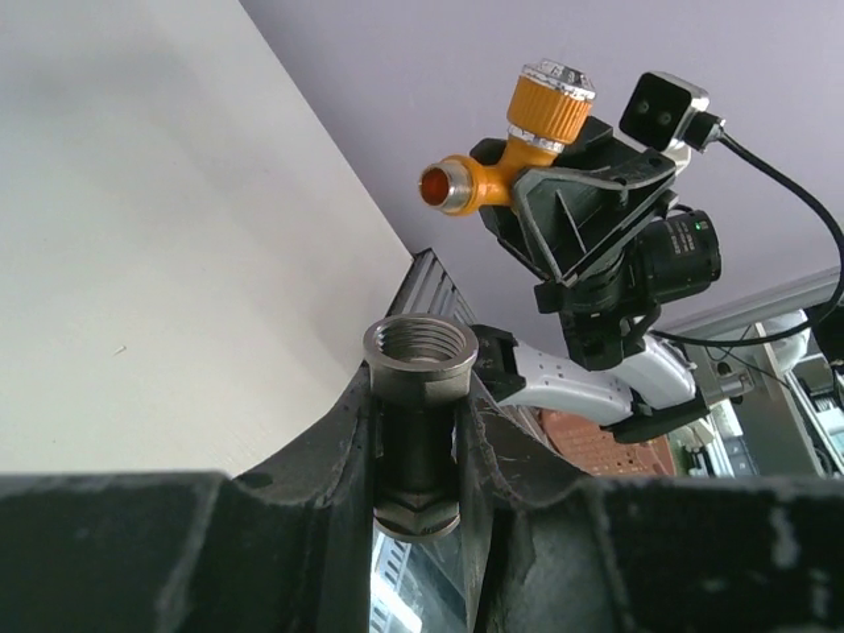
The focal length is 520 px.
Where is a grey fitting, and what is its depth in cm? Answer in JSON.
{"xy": [438, 350], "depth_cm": 12.2}
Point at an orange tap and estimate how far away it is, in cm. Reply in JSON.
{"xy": [551, 95], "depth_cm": 24.1}
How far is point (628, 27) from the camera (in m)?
0.607
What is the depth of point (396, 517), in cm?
12.2
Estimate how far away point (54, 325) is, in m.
0.313
